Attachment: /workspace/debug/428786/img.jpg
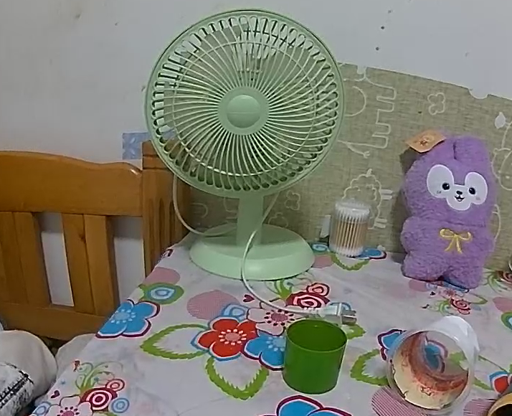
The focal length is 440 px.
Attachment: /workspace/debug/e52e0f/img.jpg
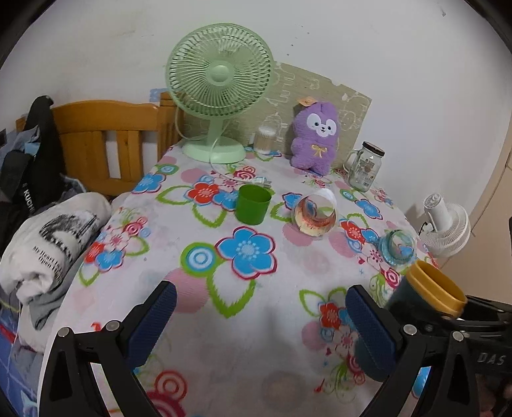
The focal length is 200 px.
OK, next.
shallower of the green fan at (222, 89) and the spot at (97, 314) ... the spot at (97, 314)
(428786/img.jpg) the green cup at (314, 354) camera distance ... 33.7 centimeters
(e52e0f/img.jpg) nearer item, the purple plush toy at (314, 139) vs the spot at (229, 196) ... the spot at (229, 196)
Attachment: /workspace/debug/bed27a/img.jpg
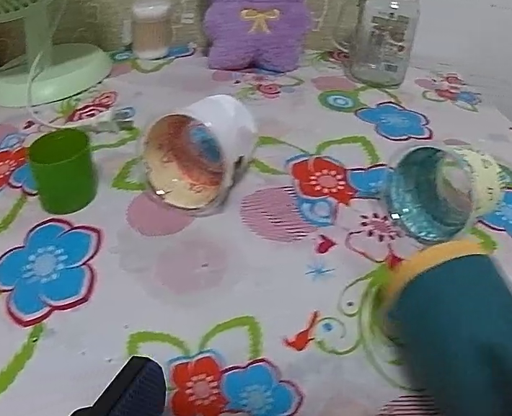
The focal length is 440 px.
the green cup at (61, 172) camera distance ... 29.9 centimeters
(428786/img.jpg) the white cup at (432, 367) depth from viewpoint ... 38.5 centimeters
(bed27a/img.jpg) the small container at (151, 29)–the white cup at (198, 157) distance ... 29.3 centimeters
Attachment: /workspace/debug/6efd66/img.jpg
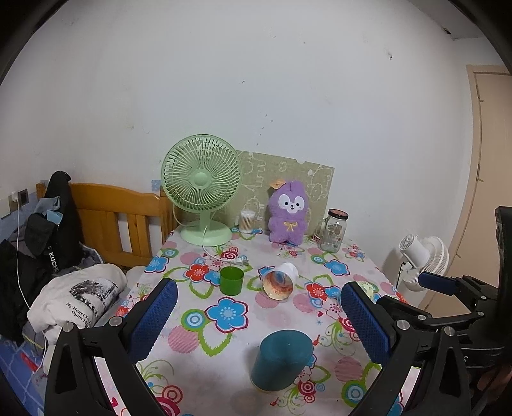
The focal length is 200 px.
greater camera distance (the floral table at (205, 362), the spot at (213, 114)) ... the spot at (213, 114)
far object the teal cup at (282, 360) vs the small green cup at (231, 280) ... the small green cup
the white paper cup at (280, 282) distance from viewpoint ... 47.3 centimeters
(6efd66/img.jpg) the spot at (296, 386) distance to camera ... 22.1 centimeters
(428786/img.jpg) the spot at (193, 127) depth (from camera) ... 47.9 centimeters
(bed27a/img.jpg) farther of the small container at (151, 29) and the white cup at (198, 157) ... the small container
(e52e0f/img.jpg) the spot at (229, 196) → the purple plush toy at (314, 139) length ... 30.7 centimeters
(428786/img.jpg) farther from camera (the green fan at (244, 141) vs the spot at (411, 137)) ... the spot at (411, 137)
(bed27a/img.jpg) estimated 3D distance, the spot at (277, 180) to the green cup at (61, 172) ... 17.2 centimeters
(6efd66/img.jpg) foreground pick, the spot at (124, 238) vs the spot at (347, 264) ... the spot at (347, 264)
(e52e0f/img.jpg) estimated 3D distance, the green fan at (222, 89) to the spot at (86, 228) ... 42.5 centimeters
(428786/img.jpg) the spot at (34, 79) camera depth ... 71.5 centimeters
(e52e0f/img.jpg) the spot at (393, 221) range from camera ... 46.4 centimeters
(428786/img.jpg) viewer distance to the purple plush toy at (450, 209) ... 56.8 centimeters
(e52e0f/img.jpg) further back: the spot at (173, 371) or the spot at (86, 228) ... the spot at (86, 228)
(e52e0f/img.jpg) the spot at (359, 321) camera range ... 8.4 centimeters
